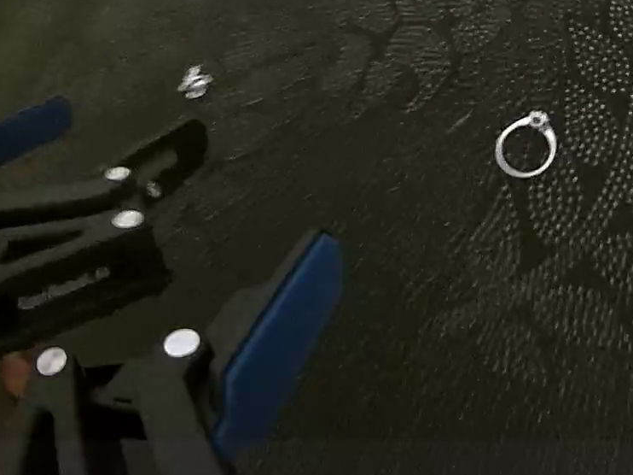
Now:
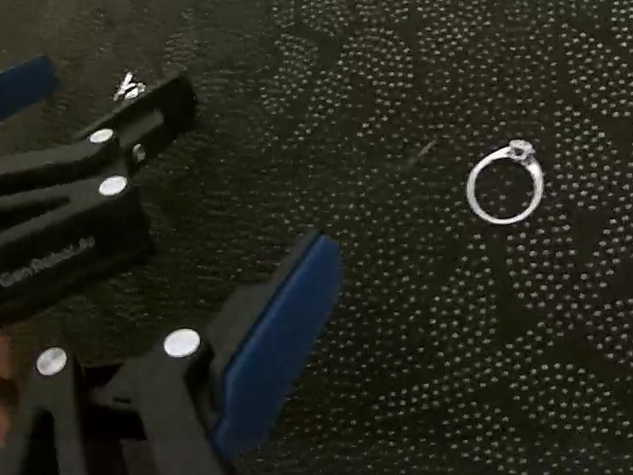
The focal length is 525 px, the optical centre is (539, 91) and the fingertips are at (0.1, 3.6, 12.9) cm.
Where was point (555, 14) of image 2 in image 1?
[564, 12]
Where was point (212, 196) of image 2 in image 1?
[280, 165]
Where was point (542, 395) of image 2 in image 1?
[558, 314]
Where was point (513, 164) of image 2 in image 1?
[533, 130]
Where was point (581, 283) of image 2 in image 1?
[587, 222]
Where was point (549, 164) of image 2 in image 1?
[561, 130]
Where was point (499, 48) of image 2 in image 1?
[518, 40]
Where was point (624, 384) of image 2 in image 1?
[623, 304]
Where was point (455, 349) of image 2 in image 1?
[488, 278]
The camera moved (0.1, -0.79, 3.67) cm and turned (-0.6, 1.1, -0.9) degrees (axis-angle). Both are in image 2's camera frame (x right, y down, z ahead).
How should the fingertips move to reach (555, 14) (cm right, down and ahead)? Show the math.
Same point in image 1: (564, 12)
Lens distortion: small
With the camera's turn undone = (564, 12) rotated by (0.6, -1.1, 0.9) degrees = (555, 7)
Disparity in y = 7 - 14 = -7 px, too small to triangulate
Depth by eye: about 15.8 cm
Right of the camera = (x - centre x) * depth / focal length = (555 - 539) * 15.8 / 525 = 0.5 cm
Down from the camera = (y - centre y) * depth / focal length = (14 - 91) * 15.8 / 525 = -2.3 cm
Offset = (right, down, depth) - fingertips = (0.5, -2.3, 15.8) - (0.1, 3.6, 12.9) = (0.4, -5.9, 2.9) cm
Would closing now pinch that exact spot? no
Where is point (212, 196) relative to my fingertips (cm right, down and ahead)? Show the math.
Same point in image 1: (280, 165)
Lens distortion: too large to triangulate
Depth by eye: about 13.5 cm
Right of the camera: about -10.0 cm
Down from the camera: about 3.2 cm
Offset = (right, down, depth) - fingertips = (-10.0, 3.2, 13.5) - (0.1, 3.6, 12.9) = (-10.1, -0.4, 0.6) cm
Would closing now pinch that exact spot? no
